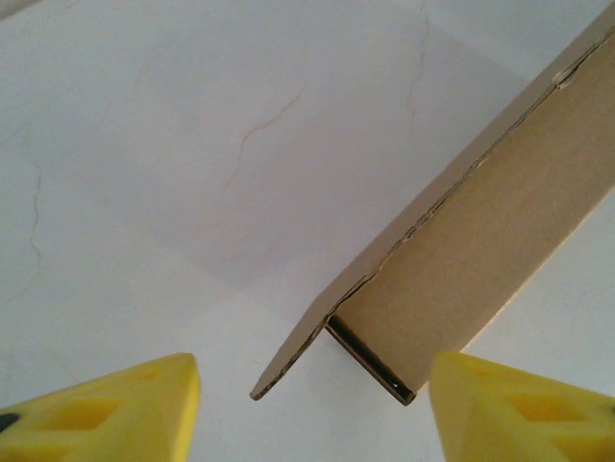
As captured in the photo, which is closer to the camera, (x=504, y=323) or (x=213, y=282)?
(x=504, y=323)

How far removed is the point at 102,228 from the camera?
34.9 cm

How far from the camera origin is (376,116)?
1.151 ft

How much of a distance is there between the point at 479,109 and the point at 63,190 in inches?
15.81

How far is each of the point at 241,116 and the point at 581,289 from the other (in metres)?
0.33

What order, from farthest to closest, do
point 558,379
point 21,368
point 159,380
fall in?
point 21,368 → point 558,379 → point 159,380

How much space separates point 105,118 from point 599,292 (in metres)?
0.47

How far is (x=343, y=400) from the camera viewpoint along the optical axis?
0.28 metres

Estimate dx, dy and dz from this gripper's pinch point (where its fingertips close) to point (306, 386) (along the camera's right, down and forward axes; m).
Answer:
(-0.003, 0.085, 0.197)

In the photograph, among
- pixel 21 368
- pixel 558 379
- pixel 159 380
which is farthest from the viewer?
pixel 21 368

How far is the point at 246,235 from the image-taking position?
0.33 metres

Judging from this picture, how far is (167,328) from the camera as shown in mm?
316

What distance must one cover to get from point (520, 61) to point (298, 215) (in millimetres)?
254

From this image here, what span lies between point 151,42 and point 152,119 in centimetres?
9.7

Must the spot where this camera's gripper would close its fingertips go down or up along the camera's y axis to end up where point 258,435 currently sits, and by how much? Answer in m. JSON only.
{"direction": "down", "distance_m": 0.121}

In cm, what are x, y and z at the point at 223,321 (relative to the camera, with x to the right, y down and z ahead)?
(-7.0, 7.6, 31.3)

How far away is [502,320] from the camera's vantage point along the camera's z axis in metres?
0.29

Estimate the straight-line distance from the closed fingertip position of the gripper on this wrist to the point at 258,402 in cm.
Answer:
22.5

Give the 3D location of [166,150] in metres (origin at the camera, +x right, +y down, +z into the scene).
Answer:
(-0.137, -0.077, 0.365)

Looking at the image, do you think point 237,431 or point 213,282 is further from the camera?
point 213,282

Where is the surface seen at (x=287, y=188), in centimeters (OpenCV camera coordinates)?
(-1.8, -3.8, 34.0)

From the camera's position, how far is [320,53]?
0.38 metres

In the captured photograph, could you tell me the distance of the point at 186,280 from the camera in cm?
32.6

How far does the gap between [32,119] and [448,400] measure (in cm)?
47.2

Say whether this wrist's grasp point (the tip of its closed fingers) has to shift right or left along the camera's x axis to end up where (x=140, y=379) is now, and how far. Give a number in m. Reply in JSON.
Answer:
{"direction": "left", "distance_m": 0.036}

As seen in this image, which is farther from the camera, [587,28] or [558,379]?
[587,28]

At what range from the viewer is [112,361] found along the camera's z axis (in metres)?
0.31
